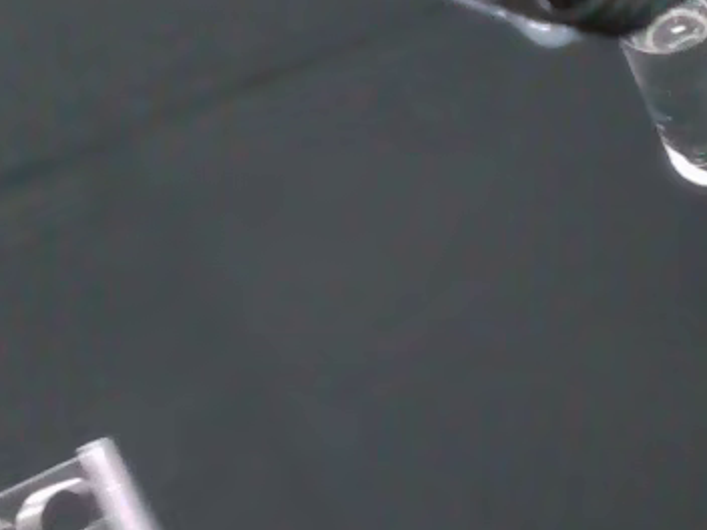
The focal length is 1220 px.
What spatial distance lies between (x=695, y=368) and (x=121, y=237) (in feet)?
0.74

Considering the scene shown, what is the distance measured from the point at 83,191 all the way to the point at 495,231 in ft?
0.56

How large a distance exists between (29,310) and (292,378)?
10.9 centimetres

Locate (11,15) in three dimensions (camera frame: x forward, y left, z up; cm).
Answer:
(58.4, 16.1, 11.8)

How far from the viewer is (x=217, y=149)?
1.690ft

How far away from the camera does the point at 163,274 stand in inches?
18.72

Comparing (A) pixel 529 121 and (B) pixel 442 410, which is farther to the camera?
(A) pixel 529 121

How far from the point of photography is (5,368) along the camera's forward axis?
45.5 centimetres

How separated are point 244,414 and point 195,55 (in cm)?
19.4

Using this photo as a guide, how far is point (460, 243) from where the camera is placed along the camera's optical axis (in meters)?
0.47

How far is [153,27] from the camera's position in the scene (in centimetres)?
56.9

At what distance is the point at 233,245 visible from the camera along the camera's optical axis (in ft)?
1.58

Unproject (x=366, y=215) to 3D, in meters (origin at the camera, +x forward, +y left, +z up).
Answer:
(0.484, -0.005, 0.020)

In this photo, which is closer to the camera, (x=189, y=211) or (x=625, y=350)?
(x=625, y=350)

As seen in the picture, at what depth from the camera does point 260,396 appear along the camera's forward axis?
0.44 metres

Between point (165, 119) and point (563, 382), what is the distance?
213mm

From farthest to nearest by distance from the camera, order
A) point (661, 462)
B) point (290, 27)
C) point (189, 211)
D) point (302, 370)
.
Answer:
point (290, 27), point (189, 211), point (302, 370), point (661, 462)

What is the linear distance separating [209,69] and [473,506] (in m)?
0.24

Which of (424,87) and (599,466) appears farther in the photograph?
(424,87)

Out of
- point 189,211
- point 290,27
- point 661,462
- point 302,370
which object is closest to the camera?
point 661,462

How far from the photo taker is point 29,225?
1.636ft

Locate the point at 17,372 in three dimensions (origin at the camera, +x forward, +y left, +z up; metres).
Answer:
(0.454, 0.123, -0.039)

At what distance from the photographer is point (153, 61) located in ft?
1.82
